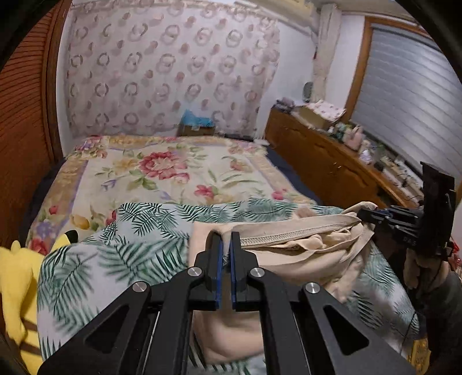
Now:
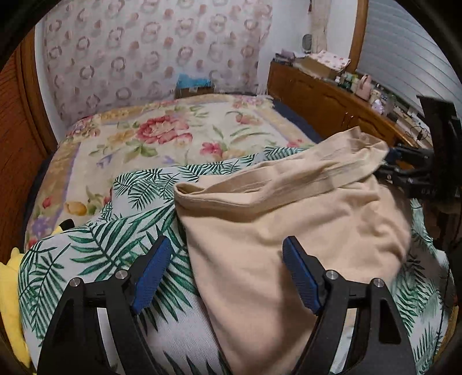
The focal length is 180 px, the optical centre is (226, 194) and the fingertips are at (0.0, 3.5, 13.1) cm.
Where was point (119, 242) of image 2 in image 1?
[137, 258]
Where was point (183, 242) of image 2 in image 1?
[180, 264]
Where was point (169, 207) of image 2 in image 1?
[173, 240]
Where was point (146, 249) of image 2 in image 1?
[156, 266]
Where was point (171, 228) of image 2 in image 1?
[172, 254]
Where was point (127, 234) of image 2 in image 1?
[143, 254]
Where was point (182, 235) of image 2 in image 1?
[179, 261]
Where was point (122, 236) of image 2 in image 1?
[139, 254]
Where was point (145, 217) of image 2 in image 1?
[155, 244]
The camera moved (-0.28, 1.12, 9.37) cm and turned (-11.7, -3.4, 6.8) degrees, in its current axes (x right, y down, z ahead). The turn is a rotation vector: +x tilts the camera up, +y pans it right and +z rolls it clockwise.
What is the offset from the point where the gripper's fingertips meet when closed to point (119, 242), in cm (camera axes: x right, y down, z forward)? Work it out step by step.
Match in image 1: (137, 258)
Lens distortion: noticeable, but triangulation still works here
With the camera's turn undone = (137, 258) rotated by (11.7, 3.4, -6.8) degrees = (160, 226)
Parallax in x = 160 - 119 = 41 px
Pixels from centre = 160 - 226 = -66 px
Depth = (focal length * move right - pixels from centre * move ahead) / parallax = (180 * (-0.28) - (-66) * 9.37) / 41 = (-50.4 - (-618.42)) / 41 = 568.02 / 41 = 13.9 cm
Right of the camera ≈ -9.8 cm
Down from the camera ≈ 4.4 cm
Offset = (right, down, depth) - fingertips = (-9.8, 4.4, 13.9) - (0.0, 3.5, 13.1) = (-9.8, 0.9, 0.8) cm
Would the fingertips close on that exact spot? no
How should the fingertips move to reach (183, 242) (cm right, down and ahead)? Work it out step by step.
Match in image 1: (180, 264)
Lens distortion: too large to triangulate
Depth by eye ≈ 14.6 cm
Right of the camera ≈ -3.7 cm
Down from the camera ≈ 4.1 cm
Offset = (right, down, depth) - fingertips = (-3.7, 4.1, 14.6) - (0.0, 3.5, 13.1) = (-3.7, 0.6, 1.5) cm
Would the fingertips close on that exact spot? maybe
